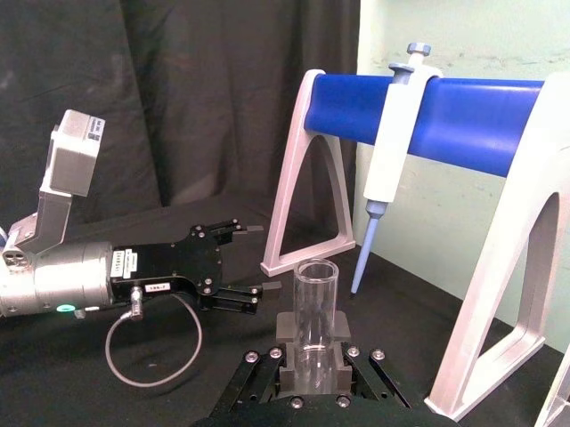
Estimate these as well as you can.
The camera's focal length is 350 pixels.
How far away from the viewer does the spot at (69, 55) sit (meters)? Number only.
0.554
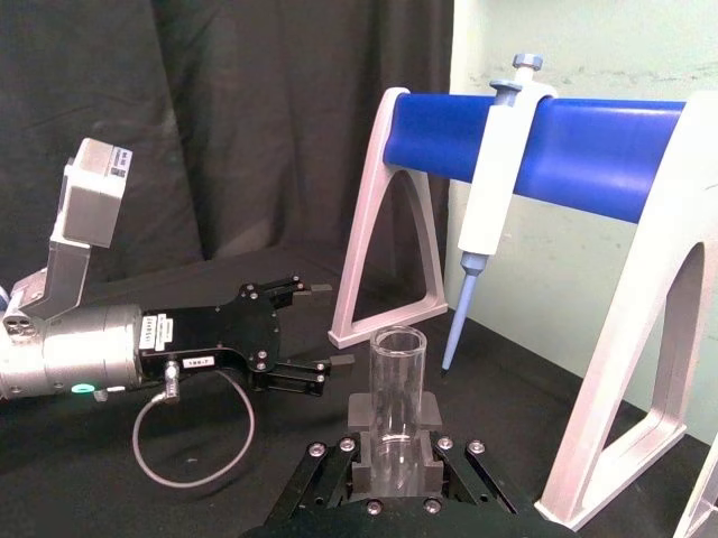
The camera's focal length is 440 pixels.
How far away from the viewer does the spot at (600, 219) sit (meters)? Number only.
0.687
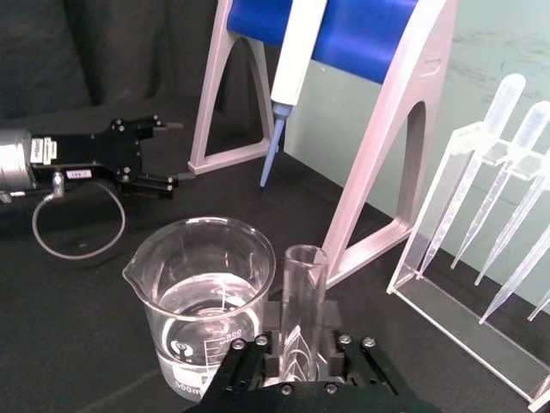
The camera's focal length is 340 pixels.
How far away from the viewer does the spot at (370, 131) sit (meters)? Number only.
0.290
